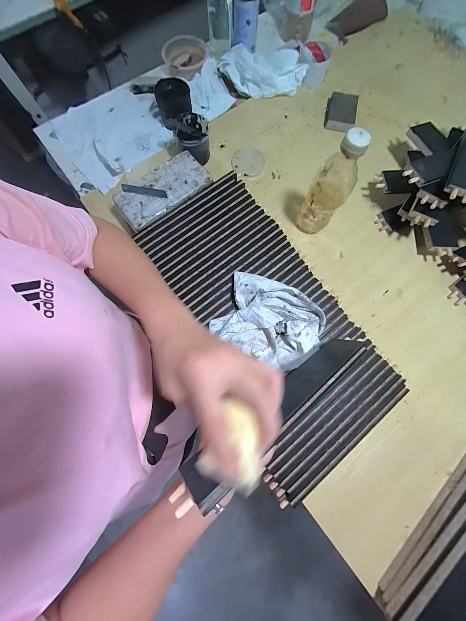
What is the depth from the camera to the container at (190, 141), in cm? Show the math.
Edges: (188, 112), (202, 165)
True size across the line of sight ~ 13.0 cm
Size in pixels = sqrt((202 - 188)**2 + (165 - 112)**2) = 55 px
Focal length ~ 230 px
Distance from the camera = focal length * true size / size in pixels = 230 * 13.0 / 55 = 54.4 cm
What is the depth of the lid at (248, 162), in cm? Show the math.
Edges: (230, 162), (264, 162)
True size across the line of sight ~ 8.5 cm
Size in pixels = 264 - 230 = 34 px
Distance from the camera = focal length * true size / size in pixels = 230 * 8.5 / 34 = 57.5 cm
